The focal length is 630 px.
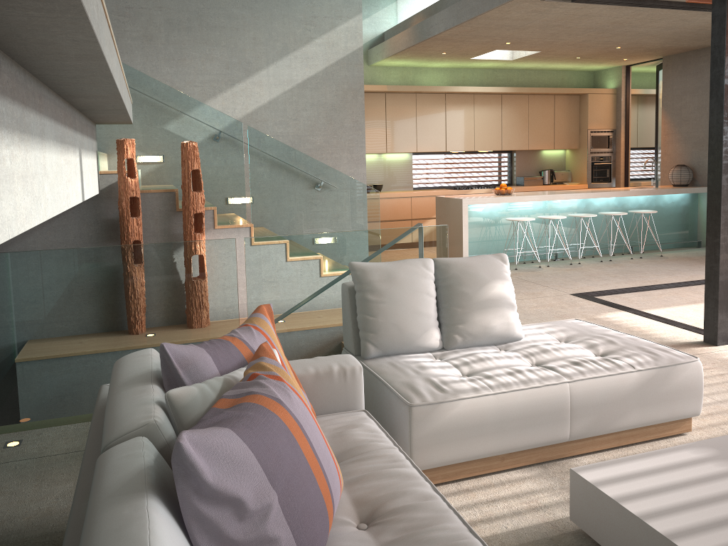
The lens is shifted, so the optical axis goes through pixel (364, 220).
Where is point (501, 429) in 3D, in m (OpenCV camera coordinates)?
(0.60, 0.91, 2.74)

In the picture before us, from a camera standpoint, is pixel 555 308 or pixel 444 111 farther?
pixel 444 111

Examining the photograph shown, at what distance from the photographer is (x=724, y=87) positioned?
441cm

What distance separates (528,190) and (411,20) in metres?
3.51

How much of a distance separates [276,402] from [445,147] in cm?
905

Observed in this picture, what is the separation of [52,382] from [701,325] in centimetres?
485

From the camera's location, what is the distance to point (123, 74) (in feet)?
11.9

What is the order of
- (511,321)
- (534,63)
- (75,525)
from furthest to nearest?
(534,63) > (511,321) > (75,525)

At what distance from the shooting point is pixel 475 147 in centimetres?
1053

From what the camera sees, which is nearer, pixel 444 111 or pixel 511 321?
pixel 511 321

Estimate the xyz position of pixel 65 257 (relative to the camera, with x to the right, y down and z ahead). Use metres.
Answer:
(-1.62, 0.20, 3.40)

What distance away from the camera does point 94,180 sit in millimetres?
4868

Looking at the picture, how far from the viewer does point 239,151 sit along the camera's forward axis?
5747 millimetres

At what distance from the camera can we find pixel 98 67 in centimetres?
230

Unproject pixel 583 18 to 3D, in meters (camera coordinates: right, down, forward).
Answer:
(2.48, -2.28, 7.11)

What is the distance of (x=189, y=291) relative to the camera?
3.63 meters

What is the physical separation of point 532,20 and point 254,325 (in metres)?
5.98

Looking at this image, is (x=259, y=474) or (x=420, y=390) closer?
(x=259, y=474)

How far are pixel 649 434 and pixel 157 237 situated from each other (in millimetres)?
4115

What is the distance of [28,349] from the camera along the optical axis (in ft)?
11.1

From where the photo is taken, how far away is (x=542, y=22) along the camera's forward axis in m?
7.25

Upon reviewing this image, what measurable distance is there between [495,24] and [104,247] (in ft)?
17.8

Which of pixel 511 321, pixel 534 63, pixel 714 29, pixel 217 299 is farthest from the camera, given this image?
pixel 534 63
